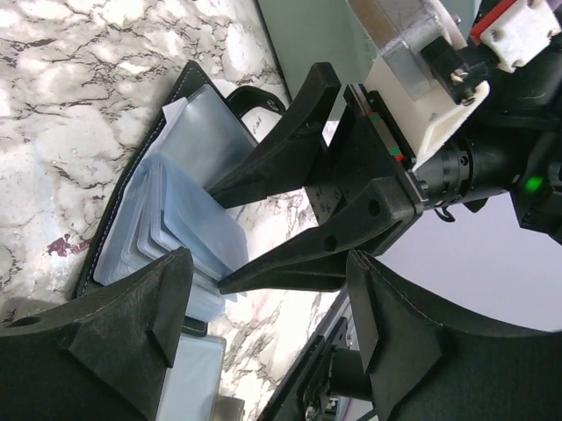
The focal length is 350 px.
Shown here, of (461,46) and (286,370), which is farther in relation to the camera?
(286,370)

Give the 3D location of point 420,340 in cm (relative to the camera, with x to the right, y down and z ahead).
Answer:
(2.9, 2.7, 7.3)

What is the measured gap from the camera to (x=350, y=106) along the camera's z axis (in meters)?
0.193

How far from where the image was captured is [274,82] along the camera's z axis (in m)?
0.367

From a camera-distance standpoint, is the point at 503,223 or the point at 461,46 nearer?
the point at 461,46

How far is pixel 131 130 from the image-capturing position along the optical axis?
0.198 m

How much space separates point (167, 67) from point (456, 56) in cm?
17.6

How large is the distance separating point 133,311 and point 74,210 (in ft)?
0.327

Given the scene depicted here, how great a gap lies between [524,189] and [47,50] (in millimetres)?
273

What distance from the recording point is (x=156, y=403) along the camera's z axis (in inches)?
4.35

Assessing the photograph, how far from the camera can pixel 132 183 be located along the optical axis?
19.2 centimetres

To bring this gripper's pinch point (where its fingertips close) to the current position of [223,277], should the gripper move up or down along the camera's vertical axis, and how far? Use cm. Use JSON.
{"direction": "down", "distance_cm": 2.0}

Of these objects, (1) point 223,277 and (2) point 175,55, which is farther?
(2) point 175,55

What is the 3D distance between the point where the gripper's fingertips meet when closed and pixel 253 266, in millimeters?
52

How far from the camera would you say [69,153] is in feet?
0.541

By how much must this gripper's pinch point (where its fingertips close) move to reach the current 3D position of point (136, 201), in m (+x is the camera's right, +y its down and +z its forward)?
(-0.073, -0.026, 0.036)

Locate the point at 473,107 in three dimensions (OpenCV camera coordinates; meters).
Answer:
(0.082, -0.046, 0.146)

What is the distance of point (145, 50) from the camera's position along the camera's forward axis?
208 millimetres

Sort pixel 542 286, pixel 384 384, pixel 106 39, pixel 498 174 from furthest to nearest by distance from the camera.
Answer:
pixel 542 286 → pixel 498 174 → pixel 106 39 → pixel 384 384

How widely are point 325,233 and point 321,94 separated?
0.251 ft

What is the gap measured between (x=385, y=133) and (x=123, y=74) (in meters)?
0.149

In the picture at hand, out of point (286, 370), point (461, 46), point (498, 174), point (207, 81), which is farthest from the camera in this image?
point (286, 370)

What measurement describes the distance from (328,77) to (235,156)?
0.317 ft

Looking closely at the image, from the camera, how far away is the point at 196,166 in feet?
0.756

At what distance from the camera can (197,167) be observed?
9.10 inches

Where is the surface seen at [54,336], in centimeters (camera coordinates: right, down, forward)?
(-4.2, 2.2, 6.2)

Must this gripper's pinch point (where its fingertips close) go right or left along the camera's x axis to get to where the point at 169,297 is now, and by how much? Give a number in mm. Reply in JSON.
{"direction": "left", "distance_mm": 34}
